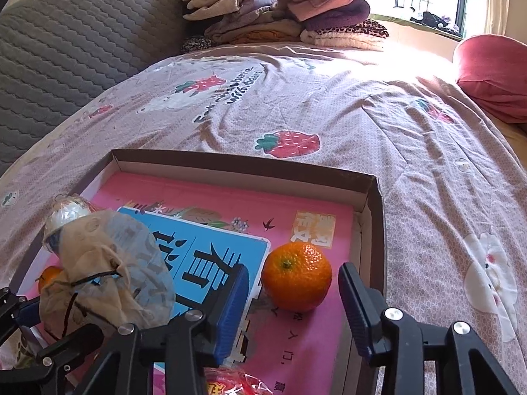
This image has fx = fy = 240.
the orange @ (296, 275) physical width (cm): 3.7
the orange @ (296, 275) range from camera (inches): 4.7
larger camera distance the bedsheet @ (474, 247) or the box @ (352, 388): bedsheet
